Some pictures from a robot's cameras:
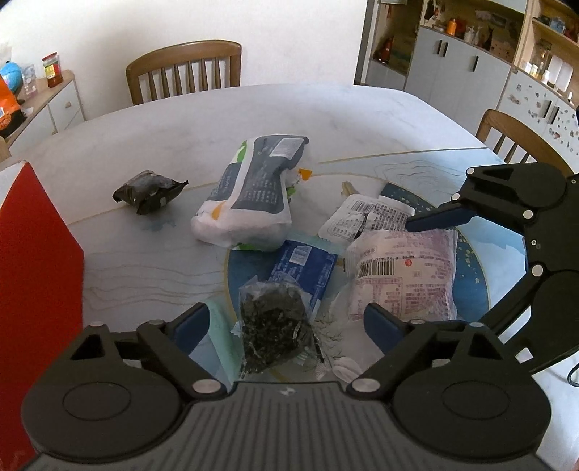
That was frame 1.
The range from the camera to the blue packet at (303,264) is 198 mm.
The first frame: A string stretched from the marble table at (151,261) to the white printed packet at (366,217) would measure 188 mm.
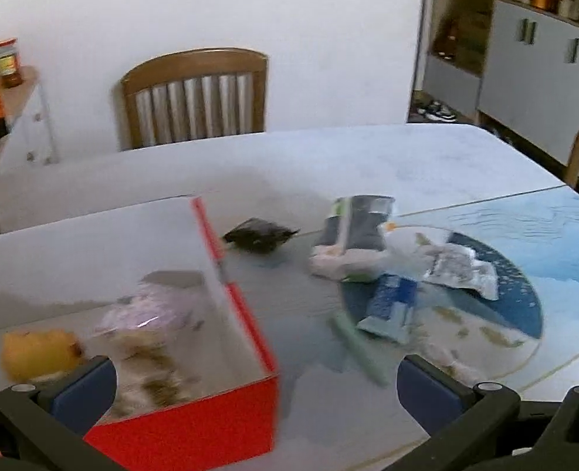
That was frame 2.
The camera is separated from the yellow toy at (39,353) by 314 mm.
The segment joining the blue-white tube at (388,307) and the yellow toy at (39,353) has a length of 328 mm.
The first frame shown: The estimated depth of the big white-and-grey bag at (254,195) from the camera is 189 mm.
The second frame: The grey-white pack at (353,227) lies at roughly 483 mm from the camera.
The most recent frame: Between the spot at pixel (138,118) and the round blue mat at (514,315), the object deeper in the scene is the spot at pixel (138,118).
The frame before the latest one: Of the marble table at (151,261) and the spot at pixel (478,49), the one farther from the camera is the spot at pixel (478,49).
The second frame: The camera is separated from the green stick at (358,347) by 399 mm.
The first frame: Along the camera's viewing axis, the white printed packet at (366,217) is 233 mm out.
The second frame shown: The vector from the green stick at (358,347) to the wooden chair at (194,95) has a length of 1077 mm.
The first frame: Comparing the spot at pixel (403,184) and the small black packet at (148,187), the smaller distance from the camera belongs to the small black packet at (148,187).
